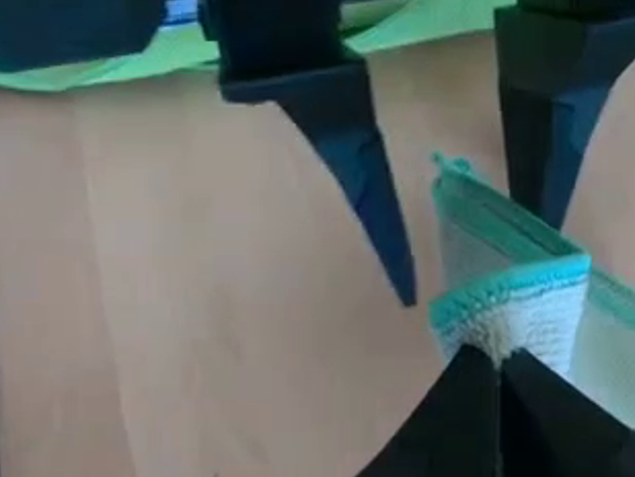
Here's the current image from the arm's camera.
Query: Distance, the spot at pixel <40, 401> to the spot at pixel <477, 406> (cm)?
Result: In the real scene, the spot at pixel <40, 401> and the spot at pixel <477, 406> are separated by 23.5 centimeters, point to point.
Query: Judging from the image, how far is the spot at pixel <107, 126> from the spot at pixel <559, 194> (cm)?
Result: The estimated distance from the spot at pixel <559, 194> to the spot at pixel <107, 126> is 21.4 centimeters.
Query: Camera-to-spot at pixel <578, 95> range (cm)?
Result: From the viewpoint of this photo, the spot at pixel <578, 95> is 15.7 centimeters away.
